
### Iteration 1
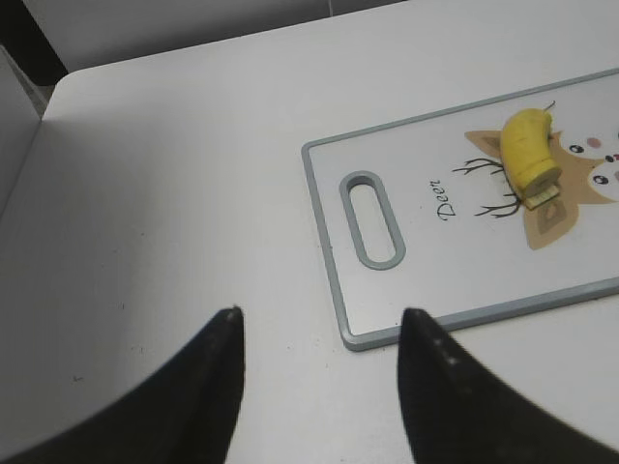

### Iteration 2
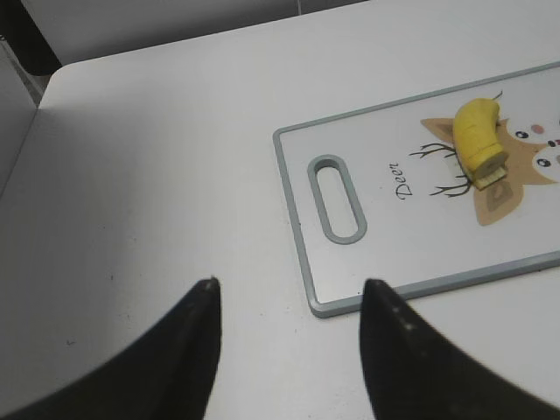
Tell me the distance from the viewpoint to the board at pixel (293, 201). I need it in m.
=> 0.410
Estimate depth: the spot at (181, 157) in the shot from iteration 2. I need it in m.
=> 0.479
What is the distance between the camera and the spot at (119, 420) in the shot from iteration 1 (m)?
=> 0.072
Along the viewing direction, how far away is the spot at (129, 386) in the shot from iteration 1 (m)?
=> 0.082
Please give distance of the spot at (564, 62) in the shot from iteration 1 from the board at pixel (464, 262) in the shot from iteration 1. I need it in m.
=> 0.278
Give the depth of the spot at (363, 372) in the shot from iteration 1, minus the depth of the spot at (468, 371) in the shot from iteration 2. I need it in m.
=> 0.254
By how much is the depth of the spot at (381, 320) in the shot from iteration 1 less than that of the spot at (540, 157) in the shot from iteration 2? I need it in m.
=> 0.054
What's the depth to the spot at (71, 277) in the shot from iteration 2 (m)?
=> 0.399
